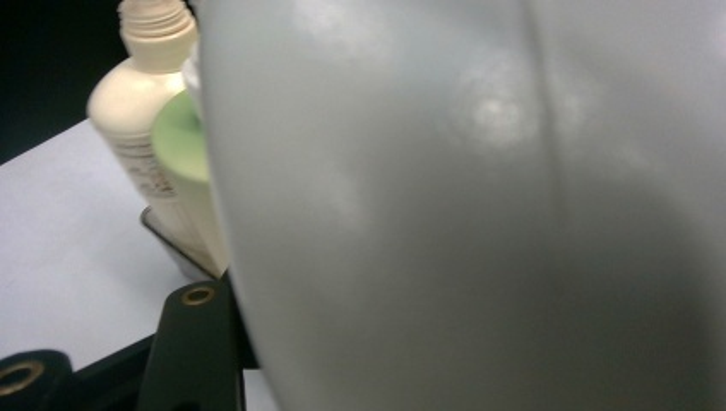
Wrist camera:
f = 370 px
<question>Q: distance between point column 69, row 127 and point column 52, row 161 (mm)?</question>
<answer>90</answer>
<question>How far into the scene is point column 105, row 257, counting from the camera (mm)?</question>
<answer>333</answer>
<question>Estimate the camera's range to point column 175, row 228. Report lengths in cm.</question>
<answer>24.5</answer>
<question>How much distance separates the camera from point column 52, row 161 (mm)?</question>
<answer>405</answer>
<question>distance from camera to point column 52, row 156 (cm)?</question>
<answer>41.0</answer>
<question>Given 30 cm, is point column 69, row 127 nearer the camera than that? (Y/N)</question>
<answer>N</answer>
